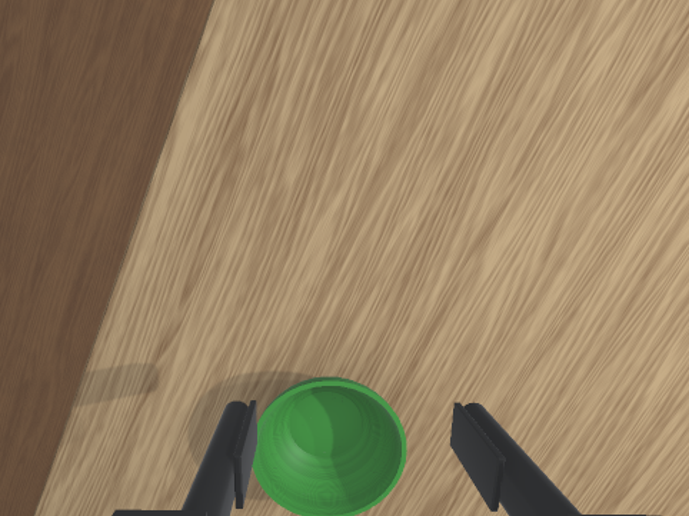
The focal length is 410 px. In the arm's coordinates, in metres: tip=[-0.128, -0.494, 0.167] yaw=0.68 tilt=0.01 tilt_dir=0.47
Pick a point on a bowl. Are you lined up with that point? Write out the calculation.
Bowl: pixel (329, 449)
Spot straight below the gripper: (330, 328)
Error right in the image ≈ 0.000 m
Error up in the image ≈ -0.085 m
Image right, in the arm's axes = (cos(yaw), sin(yaw)) = (cos(0.68), sin(0.68)) = (0.778, 0.629)
Image up, in the arm's axes = (-sin(yaw), cos(yaw)) = (-0.629, 0.778)
Move = error right × image right + error up × image up = 0.000 × (0.778, 0.629) + (-0.085) × (-0.629, 0.778) = (0.053, -0.066) m
Goal = tip + move = (-0.128, -0.494) + (0.053, -0.066) = (-0.075, -0.560) m
Distance to move = √(0.053² + (-0.066)²) = 0.085 m
Lined up (within 0.02 m)? 0.085 ≥ 0.02, so no
